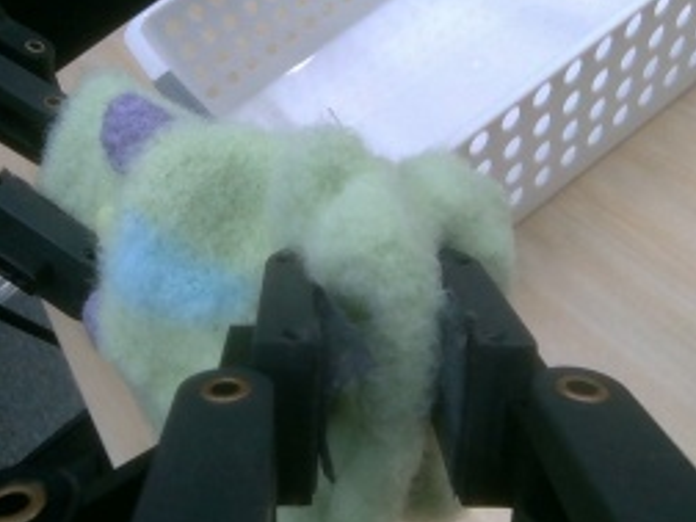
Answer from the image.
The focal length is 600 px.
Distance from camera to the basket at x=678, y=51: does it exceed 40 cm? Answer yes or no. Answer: No
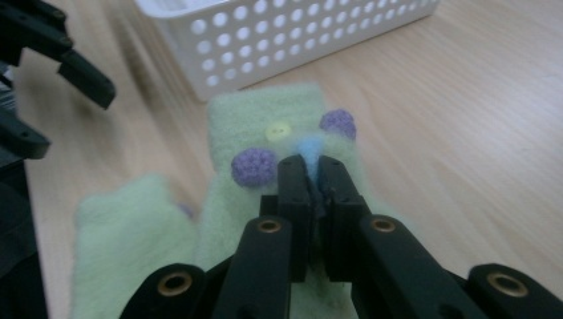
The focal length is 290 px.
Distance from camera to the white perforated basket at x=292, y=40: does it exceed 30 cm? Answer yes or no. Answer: No
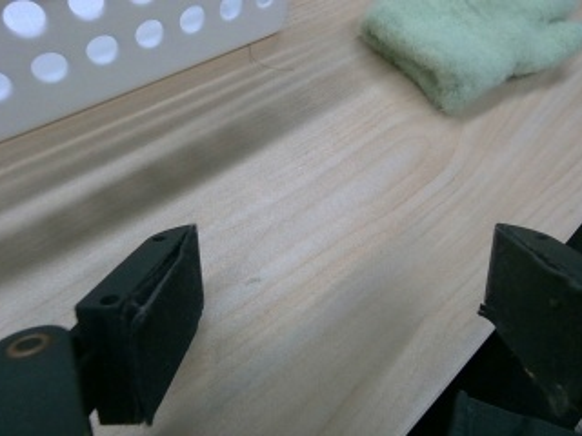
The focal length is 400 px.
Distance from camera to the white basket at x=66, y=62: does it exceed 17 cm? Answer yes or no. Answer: No
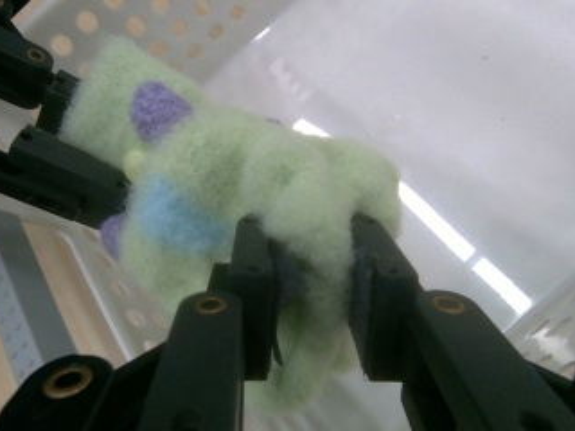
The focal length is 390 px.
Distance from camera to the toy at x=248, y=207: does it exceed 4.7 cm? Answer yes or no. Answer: Yes
